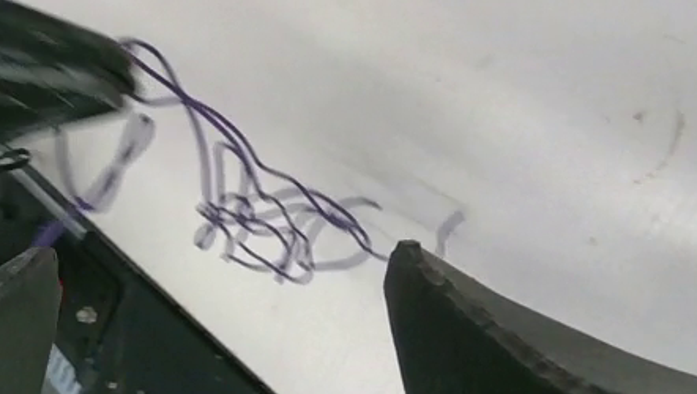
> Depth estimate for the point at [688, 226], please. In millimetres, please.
323 mm
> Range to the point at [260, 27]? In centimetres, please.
44.3 cm
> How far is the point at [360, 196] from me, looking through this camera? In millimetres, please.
401 mm
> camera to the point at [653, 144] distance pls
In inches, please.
13.0 in
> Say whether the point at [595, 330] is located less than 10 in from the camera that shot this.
no
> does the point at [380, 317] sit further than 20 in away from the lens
no
